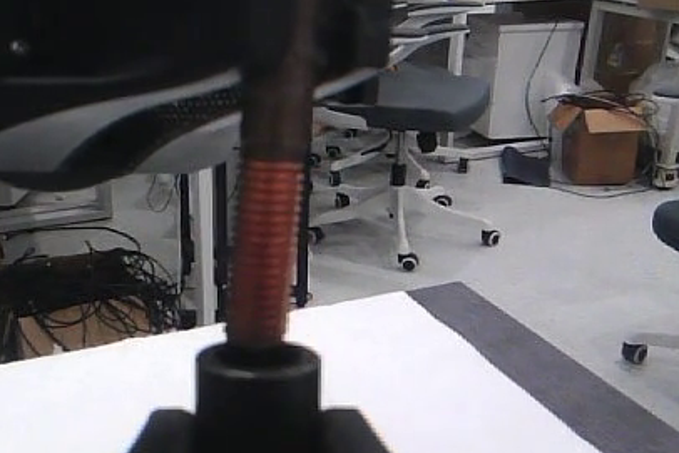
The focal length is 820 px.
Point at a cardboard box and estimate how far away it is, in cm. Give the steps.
Pixel: (597, 139)
Endpoints: (554, 141), (637, 151)
Span in the image = √((637 − 554)² + (151 − 141)²) = 84 px
Actual span ≈ 32.4 cm
Depth = focal length × actual span ÷ span in the image = 820 × 32.4 ÷ 84 = 316.3 cm
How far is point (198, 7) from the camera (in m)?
0.108
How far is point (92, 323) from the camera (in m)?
2.044
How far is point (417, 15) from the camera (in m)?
2.981
